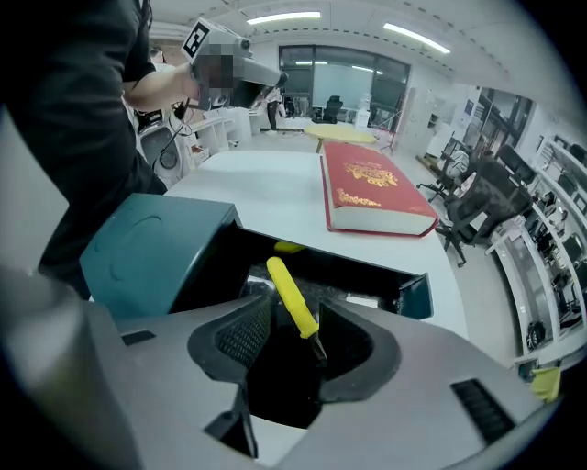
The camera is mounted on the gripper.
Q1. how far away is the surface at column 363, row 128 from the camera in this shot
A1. Around 10.3 feet.

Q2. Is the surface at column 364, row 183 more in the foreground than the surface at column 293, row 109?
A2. Yes.

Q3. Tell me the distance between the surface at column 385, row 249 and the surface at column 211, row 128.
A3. Around 10.5 feet.

